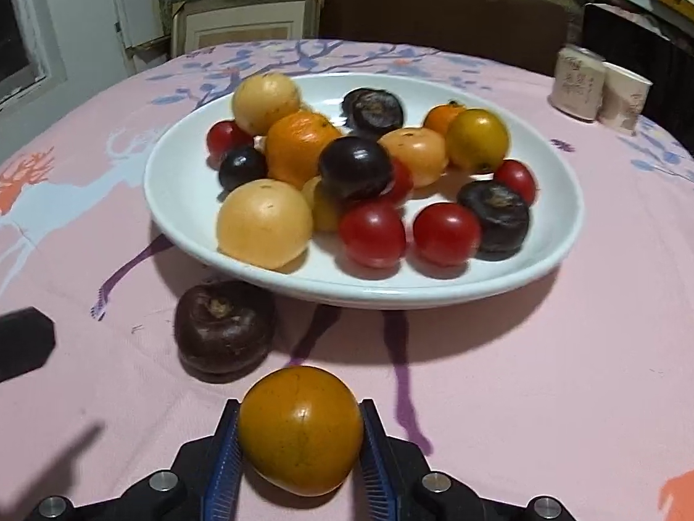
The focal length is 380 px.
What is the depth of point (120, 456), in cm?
12.7
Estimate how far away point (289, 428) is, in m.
0.09
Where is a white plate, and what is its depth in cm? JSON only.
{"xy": [555, 215], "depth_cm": 16.6}
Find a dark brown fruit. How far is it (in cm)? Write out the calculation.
Location: (222, 330)
Opposite edges: (173, 331), (276, 331)
Apparent size = 276 - 173 = 103 px
Actual size ~ 4.1 cm
Depth = focal length * actual size / apparent size = 380 * 4.1 / 103 = 15.1 cm
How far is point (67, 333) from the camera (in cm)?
16.7
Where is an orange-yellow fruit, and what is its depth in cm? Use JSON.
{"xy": [299, 437], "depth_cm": 9.3}
